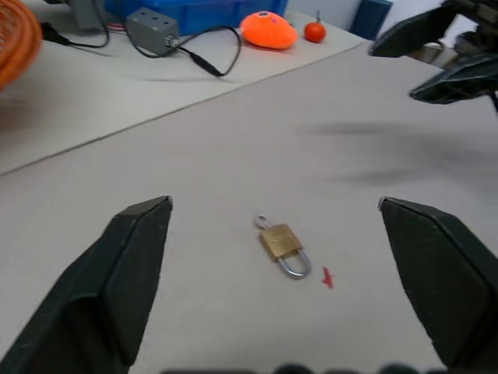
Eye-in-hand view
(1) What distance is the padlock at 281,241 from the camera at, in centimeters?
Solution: 21.5 cm.
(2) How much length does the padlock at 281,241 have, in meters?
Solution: 0.056 m.
